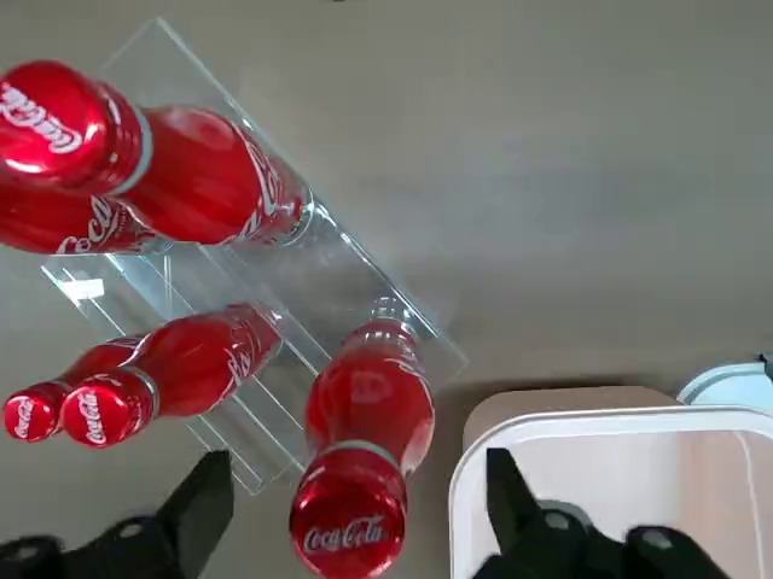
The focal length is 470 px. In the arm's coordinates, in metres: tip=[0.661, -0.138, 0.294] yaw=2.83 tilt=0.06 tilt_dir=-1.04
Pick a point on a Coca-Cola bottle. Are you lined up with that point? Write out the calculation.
Coca-Cola bottle: at (362, 446)
Spot straight below the gripper: (362, 455)
Gap right in the picture ≈ 0.004 m
Gap up in the picture ≈ 0.015 m
Picture right, in the arm's axes = (cos(yaw), sin(yaw)) = (cos(2.83), sin(2.83)) = (-0.952, 0.307)
Picture up, in the arm's axes = (-sin(yaw), cos(yaw)) = (-0.307, -0.952)
Move = gap right × picture right + gap up × picture up = 0.004 × (-0.952, 0.307) + 0.015 × (-0.307, -0.952) = (-0.008, -0.013) m
Target = tip + move = (0.661, -0.138) + (-0.008, -0.013) = (0.653, -0.151) m
Length of the move = √((-0.008)² + (-0.013)²) = 0.015 m
Lined up (within 0.02 m)? 0.015 < 0.02, so yes
